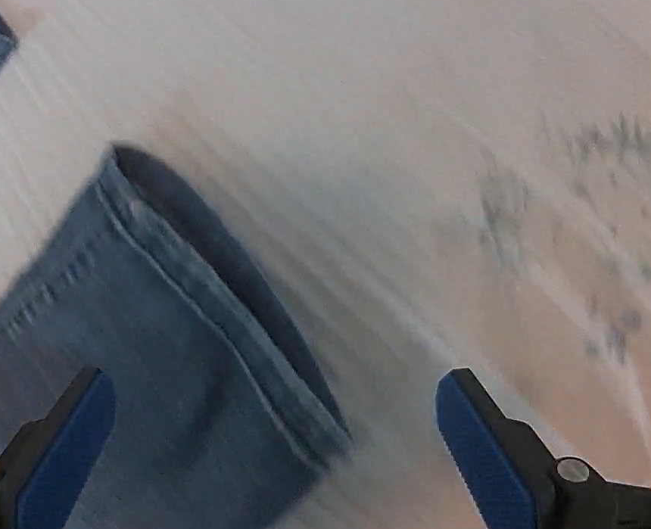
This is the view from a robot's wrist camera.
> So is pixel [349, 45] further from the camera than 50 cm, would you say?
No
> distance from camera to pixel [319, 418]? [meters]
Around 0.160 m
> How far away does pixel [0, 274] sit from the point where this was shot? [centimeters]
Around 19.3 cm
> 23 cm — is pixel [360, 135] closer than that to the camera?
Yes
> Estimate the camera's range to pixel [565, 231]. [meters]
Around 0.164 m
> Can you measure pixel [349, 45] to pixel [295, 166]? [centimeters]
Around 6.5 cm
